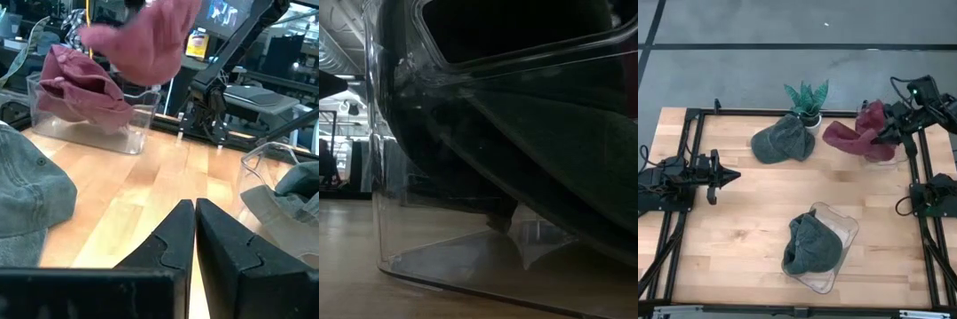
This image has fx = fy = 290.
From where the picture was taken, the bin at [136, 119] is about 579 millimeters away.
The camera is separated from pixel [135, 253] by 65 millimeters.
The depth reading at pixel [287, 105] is 1313 millimeters.
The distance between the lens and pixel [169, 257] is 62 millimeters.
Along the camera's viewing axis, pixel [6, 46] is 2189 millimeters out.
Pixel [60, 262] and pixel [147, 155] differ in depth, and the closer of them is pixel [60, 262].
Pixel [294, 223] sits 312 millimeters from the camera.
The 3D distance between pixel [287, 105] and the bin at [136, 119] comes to 992 millimeters.
